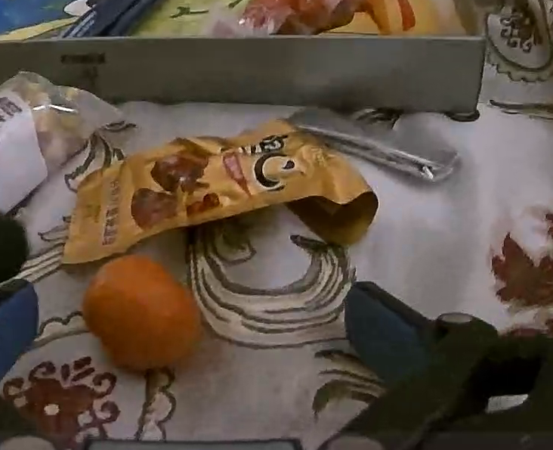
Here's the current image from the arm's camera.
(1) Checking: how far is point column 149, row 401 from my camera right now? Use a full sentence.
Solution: The z-distance from the camera to point column 149, row 401 is 5.6 inches.
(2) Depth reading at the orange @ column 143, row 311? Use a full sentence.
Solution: The camera is separated from the orange @ column 143, row 311 by 5.8 inches.
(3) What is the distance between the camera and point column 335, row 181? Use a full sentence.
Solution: Measured from the camera, point column 335, row 181 is 7.4 inches away.
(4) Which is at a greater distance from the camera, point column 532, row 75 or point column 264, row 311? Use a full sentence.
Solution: Of point column 532, row 75 and point column 264, row 311, the one farther from the camera is point column 532, row 75.
